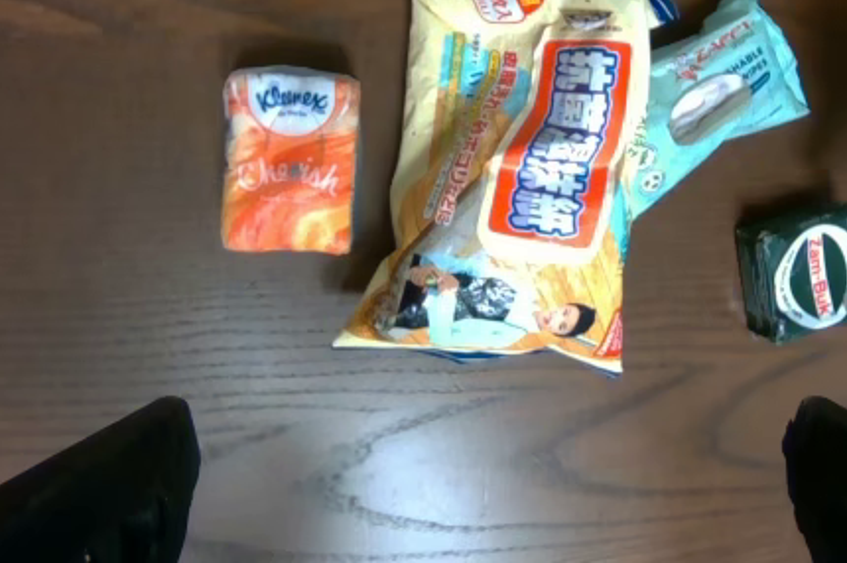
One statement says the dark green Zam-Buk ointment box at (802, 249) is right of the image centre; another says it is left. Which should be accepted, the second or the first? the first
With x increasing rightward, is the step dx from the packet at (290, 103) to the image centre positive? yes
